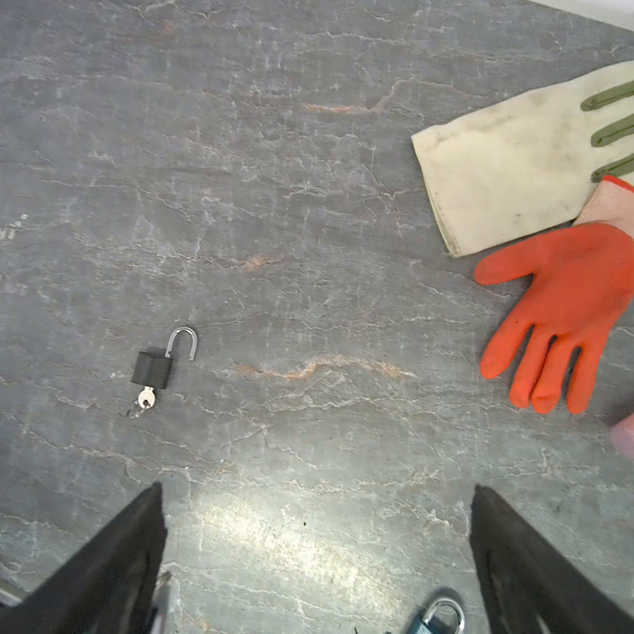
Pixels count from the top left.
[request] Counting pixel columns from the left edge, does the cream glove seen at (518, 164) come before the middle column? Answer in JSON.
[reply] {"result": "no"}
[request] Which way, left or right, should you tell someone standing behind the camera and facing the same way to turn so the black padlock seen at (154, 365) is straight ahead? Answer in JSON.
[reply] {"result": "left"}
[request] If you numbered the cream glove seen at (518, 164) and the black padlock seen at (154, 365) from right to left, which would get number 1: the cream glove seen at (518, 164) or the black padlock seen at (154, 365)? Answer in JSON.
[reply] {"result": "the cream glove"}
[request] Dragging the orange glove seen at (574, 296) to the right in the image: toward the centre or away from the centre? Answer in JSON.
[reply] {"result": "away from the centre"}
